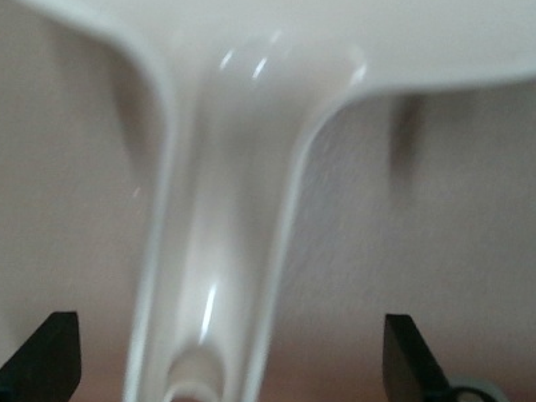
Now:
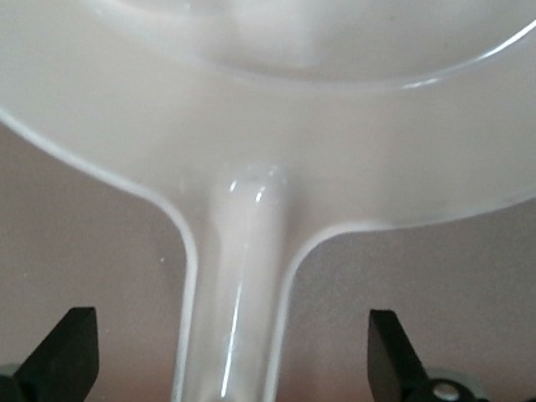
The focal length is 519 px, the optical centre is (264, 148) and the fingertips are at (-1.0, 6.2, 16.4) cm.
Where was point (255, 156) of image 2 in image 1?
[257, 20]
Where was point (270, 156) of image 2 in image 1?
[272, 21]
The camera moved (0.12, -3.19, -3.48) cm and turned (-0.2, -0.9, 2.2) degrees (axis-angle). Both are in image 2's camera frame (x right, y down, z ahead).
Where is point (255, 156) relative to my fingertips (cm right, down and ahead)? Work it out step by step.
In image 1: (257, 20)
Lens distortion: small
With the camera's turn undone = (257, 20) rotated by (0.2, 0.9, -2.2) degrees = (260, 18)
Shift in y = 18 - 156 = -138 px
Pixels from centre = 18 - 148 = -130 px
Depth = (focal length * move down - pixels from centre * move ahead) / shift = (519 * (-3.19) - (-130) * (-3.48)) / (-138) = (-1655.61 - 452.4) / (-138) = -2108.01 / (-138) = 15.3 cm
Right of the camera = (x - centre x) * depth / focal length = (255 - 264) * 15.3 / 519 = -0.3 cm
Down from the camera = (y - centre y) * depth / focal length = (156 - 148) * 15.3 / 519 = 0.2 cm
From the fingertips = (right, down, depth) - fingertips = (-0.3, 0.2, 15.3) - (-1.0, 6.2, 16.4) = (0.7, -6.0, -1.1) cm
If I closed now, would that point be between the fingertips? no
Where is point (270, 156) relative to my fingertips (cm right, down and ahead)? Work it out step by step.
In image 1: (272, 21)
Lens distortion: small
With the camera's turn undone = (272, 21) rotated by (0.2, 0.9, -2.2) degrees = (275, 19)
Shift in y = 19 - 156 = -137 px
Pixels from centre = 19 - 148 = -129 px
Depth = (focal length * move down - pixels from centre * move ahead) / shift = (519 * (-3.19) - (-129) * (-3.48)) / (-137) = (-1655.61 - 448.92) / (-137) = -2104.53 / (-137) = 15.4 cm
Right of the camera = (x - centre x) * depth / focal length = (270 - 264) * 15.4 / 519 = 0.2 cm
Down from the camera = (y - centre y) * depth / focal length = (156 - 148) * 15.4 / 519 = 0.2 cm
From the fingertips = (right, down, depth) - fingertips = (0.2, 0.2, 15.4) - (-1.0, 6.2, 16.4) = (1.2, -6.0, -1.0) cm
If I closed now, would that point be between the fingertips? no
